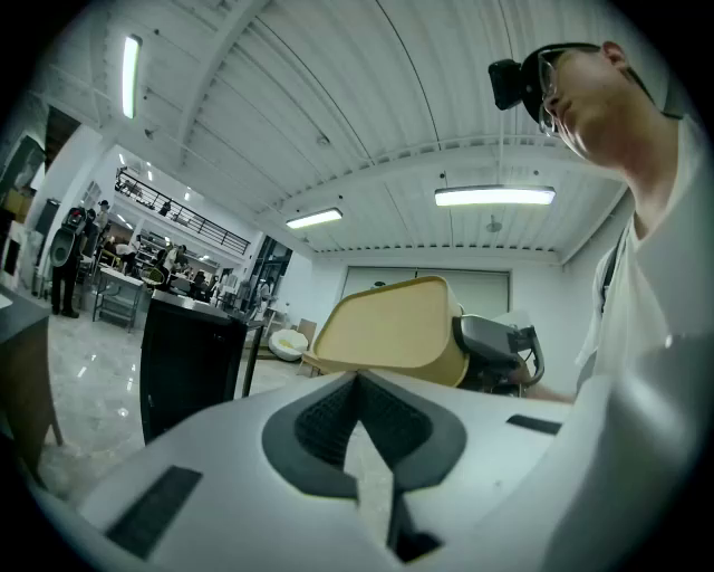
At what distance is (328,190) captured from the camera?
2.041 metres

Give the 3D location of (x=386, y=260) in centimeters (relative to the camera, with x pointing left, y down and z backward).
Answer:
(-65.6, -50.6, -350.8)

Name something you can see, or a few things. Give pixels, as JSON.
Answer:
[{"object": "container", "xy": [391, 330]}]

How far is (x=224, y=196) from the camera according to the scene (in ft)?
8.474

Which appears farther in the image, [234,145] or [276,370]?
[276,370]

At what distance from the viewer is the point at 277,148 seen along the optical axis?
1.572m

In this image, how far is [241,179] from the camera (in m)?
2.189

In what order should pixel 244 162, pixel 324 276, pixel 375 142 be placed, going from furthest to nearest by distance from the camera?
pixel 324 276 → pixel 244 162 → pixel 375 142

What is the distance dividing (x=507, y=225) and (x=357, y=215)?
7.379ft

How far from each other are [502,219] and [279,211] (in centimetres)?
346.9

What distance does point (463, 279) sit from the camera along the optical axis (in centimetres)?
278.9

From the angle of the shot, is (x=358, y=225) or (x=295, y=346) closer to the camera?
(x=358, y=225)

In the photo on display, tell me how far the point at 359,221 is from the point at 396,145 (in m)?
1.515

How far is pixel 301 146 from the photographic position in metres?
1.536

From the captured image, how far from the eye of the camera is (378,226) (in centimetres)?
280.2

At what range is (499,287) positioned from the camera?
2435 millimetres

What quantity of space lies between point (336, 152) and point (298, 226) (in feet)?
4.646

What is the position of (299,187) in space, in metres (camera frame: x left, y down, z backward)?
(0.839, -1.462, -2.243)
